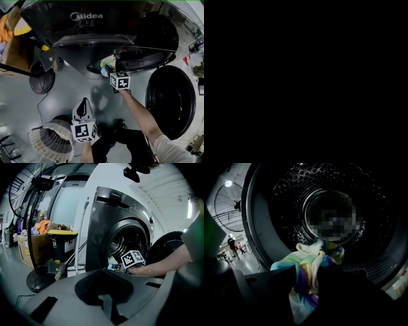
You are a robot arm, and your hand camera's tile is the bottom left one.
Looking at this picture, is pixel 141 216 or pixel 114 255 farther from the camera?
pixel 114 255

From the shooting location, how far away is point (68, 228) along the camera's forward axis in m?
1.20

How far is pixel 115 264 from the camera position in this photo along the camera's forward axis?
0.28m

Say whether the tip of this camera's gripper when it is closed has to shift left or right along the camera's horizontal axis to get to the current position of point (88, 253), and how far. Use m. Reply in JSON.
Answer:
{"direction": "left", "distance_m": 0.072}

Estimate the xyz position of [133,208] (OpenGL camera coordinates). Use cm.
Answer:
(18.7, 21.1, -21.3)

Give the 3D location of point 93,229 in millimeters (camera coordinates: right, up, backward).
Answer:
(-37, 71, -213)

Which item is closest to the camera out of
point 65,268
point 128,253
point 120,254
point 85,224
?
point 128,253

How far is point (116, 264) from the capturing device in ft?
0.89

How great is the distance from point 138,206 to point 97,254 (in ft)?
1.31

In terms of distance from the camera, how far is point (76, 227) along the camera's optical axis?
32.59 inches

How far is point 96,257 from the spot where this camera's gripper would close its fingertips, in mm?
145

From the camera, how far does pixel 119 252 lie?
30.27 inches

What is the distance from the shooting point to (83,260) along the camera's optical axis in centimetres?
81.5

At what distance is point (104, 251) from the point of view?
25.6cm

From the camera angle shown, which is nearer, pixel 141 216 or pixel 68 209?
pixel 141 216

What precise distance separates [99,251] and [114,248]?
0.58 metres

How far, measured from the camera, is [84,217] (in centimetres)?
83.4

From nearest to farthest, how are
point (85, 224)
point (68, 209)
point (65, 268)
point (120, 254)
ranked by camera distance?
point (65, 268), point (120, 254), point (85, 224), point (68, 209)

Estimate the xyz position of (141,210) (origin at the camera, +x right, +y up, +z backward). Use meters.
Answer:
(0.267, 0.230, -0.226)

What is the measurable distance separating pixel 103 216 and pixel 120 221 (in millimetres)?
93

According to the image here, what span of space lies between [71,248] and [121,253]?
83.7 cm

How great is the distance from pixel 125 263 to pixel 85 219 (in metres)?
0.96

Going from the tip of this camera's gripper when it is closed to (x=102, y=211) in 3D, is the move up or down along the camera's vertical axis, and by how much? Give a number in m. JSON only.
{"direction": "up", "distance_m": 0.208}

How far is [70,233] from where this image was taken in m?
0.65

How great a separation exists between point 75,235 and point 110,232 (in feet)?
2.32

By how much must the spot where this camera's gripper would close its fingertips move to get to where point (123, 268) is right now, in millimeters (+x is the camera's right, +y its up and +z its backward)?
(100, -63, -104)

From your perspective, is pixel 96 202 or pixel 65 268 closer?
pixel 96 202
